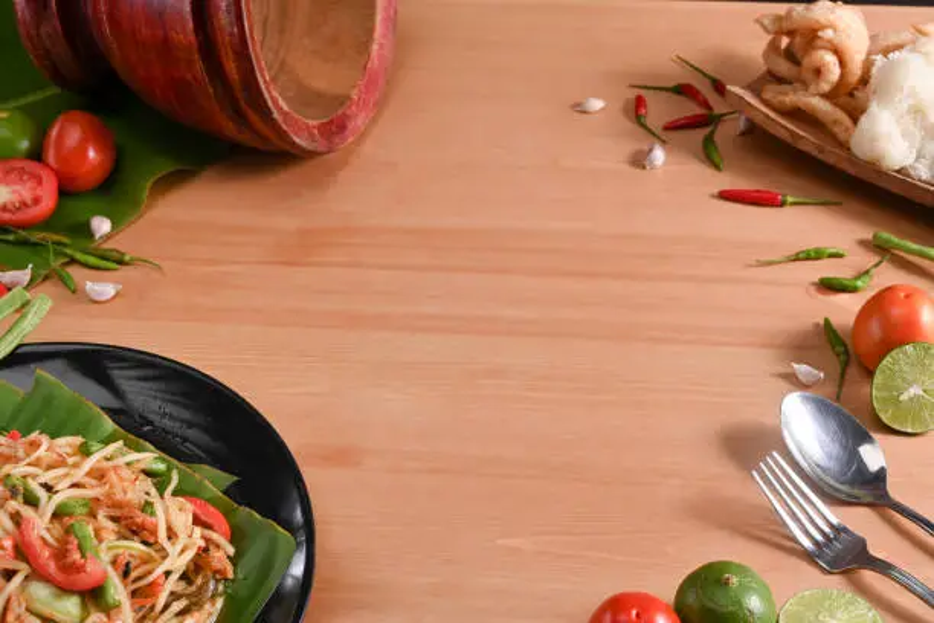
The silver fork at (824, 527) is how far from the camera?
850 mm
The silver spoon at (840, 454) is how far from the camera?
884 mm
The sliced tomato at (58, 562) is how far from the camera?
783 mm
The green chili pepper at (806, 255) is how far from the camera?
1016 mm
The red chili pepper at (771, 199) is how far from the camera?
1061 mm
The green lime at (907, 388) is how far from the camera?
901 mm
